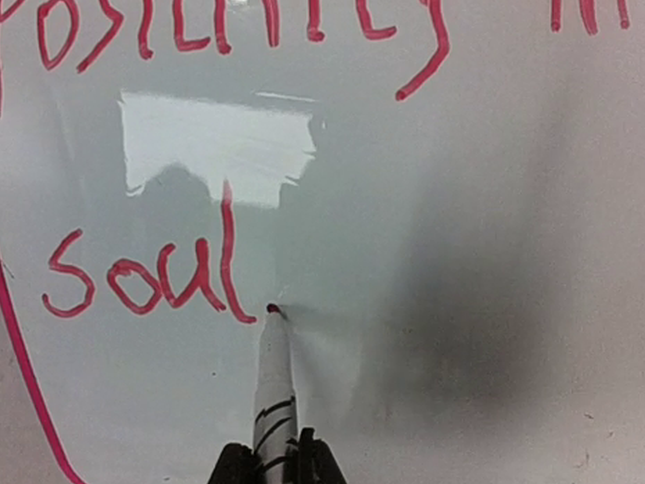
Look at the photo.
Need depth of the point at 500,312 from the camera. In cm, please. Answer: 13.4 centimetres
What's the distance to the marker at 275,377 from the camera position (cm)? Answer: 11.1 centimetres
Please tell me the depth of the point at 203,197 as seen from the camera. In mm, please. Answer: 129 millimetres
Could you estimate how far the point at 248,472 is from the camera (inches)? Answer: 3.4 inches
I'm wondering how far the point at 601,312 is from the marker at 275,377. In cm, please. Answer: 10.1 centimetres
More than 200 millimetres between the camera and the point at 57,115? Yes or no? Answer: no
